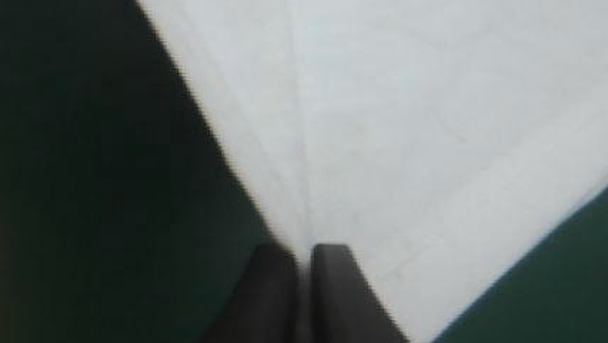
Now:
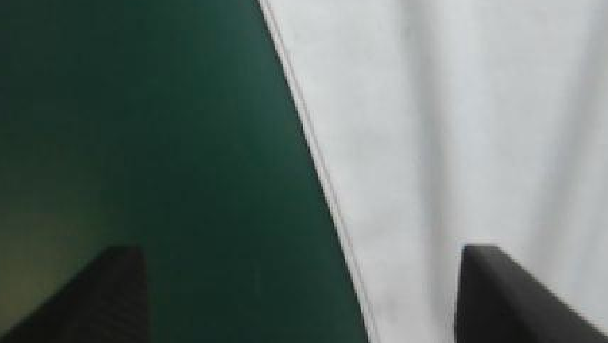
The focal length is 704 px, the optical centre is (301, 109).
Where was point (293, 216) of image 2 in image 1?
out of view
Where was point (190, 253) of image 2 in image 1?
out of view
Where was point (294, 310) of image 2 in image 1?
out of view
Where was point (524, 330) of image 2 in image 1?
on the gripper
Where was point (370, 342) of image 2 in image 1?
out of view
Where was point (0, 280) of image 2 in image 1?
out of view
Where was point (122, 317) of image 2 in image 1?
on the gripper
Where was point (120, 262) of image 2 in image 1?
on the gripper
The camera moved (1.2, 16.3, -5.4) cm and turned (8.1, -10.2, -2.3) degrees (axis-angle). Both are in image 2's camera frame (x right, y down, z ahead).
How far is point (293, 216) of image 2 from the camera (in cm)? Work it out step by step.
Match in image 1: out of view, so can't triangulate
Depth ~ 28.0 cm
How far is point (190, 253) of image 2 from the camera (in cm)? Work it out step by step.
Match in image 1: out of view, so can't triangulate
Depth ~ 27.9 cm
